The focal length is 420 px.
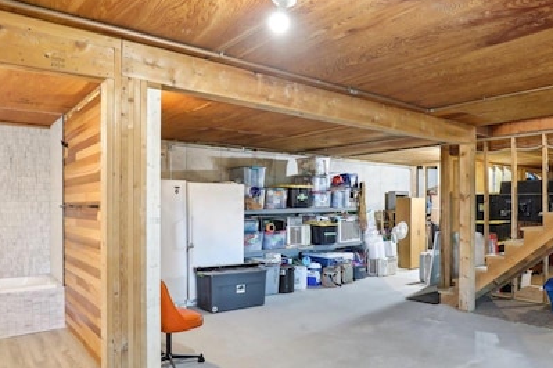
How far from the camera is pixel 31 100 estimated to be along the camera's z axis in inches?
151

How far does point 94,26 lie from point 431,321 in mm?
4356

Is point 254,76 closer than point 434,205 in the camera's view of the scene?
Yes

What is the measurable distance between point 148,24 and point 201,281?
3702 millimetres

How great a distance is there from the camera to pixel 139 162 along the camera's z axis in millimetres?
2618

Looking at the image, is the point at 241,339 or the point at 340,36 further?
the point at 241,339

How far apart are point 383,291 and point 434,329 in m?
2.00

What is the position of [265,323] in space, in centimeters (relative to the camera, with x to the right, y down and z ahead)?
(-12, 161, 471)

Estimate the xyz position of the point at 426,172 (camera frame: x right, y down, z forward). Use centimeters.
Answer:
(345, -25, 947)

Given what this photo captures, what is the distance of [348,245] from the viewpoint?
7664 mm

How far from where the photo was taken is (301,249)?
7.06 m

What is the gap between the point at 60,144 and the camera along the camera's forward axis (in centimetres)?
458

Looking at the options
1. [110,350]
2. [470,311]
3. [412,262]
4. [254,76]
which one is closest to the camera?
[110,350]

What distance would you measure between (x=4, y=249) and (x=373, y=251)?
224 inches

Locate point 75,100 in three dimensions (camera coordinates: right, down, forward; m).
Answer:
(-1.77, -0.73, 3.83)

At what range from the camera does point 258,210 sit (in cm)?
633

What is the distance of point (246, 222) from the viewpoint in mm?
6395

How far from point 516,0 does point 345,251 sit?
6.11 metres

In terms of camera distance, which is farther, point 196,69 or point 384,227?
point 384,227

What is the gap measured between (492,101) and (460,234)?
1875mm

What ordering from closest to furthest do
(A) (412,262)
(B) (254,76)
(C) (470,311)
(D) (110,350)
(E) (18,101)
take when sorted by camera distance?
(D) (110,350) → (B) (254,76) → (E) (18,101) → (C) (470,311) → (A) (412,262)

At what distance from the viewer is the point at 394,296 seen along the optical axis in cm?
595

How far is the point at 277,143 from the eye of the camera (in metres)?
6.49
